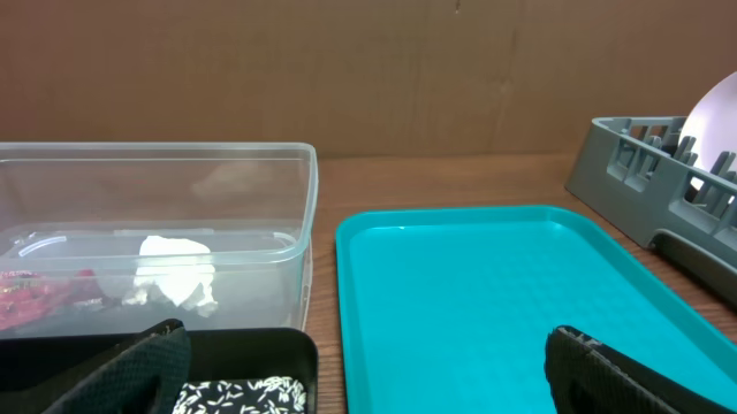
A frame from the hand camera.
**hmm, the teal tray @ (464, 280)... left of my hand or right?**
right

**How much more forward travel do the fingers need to be level with the teal tray? [cm]**
22.5 cm

